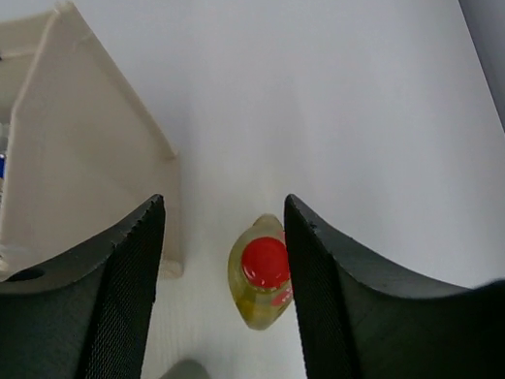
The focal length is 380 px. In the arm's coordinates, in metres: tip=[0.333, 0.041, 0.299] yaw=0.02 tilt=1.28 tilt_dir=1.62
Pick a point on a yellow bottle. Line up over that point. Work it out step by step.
Yellow bottle: pixel (259, 276)
Going straight down, the gripper lands at: (244, 272)
Gap right in the picture: about 0.015 m
Gap up in the picture: about -0.021 m
Picture right, in the arm's axes = (cos(yaw), sin(yaw)) = (cos(0.02), sin(0.02)) = (1.000, 0.020)
Picture up, in the arm's axes = (-sin(yaw), cos(yaw)) = (-0.020, 1.000)
Move = gap right * picture right + gap up * picture up = 0.015 * (1.000, 0.020) + (-0.021) * (-0.020, 1.000) = (0.015, -0.021) m
Goal = tip + move = (0.333, 0.041) + (0.015, -0.021) = (0.348, 0.020) m
Length of the move = sqrt(0.015^2 + (-0.021)^2) = 0.026 m
Lined up before the move (within 0.02 m)? 0.026 >= 0.02, so no
